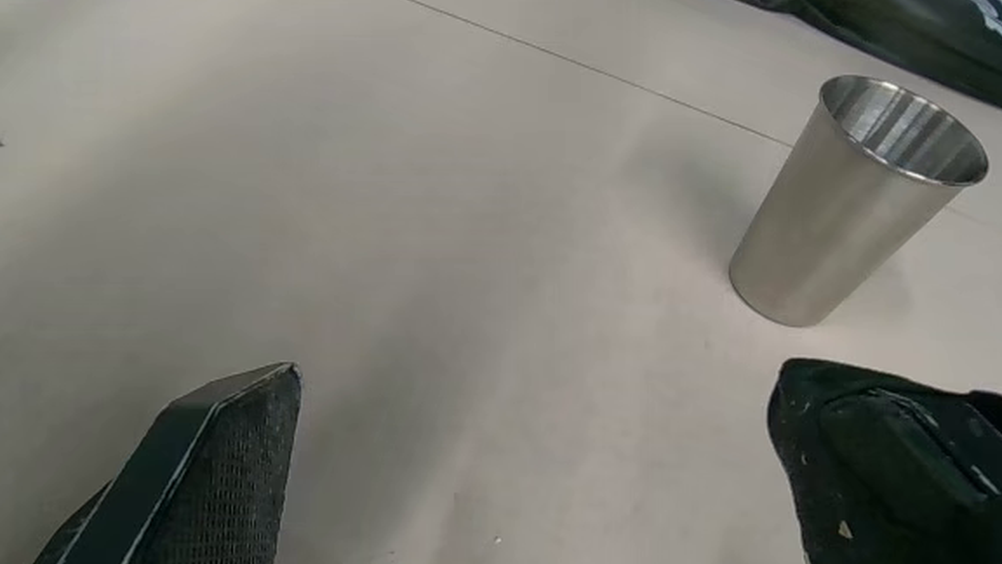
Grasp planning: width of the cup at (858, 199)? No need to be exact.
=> Around 5 centimeters, I'd say.
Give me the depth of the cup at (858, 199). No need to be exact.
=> Its depth is about 24 centimeters.
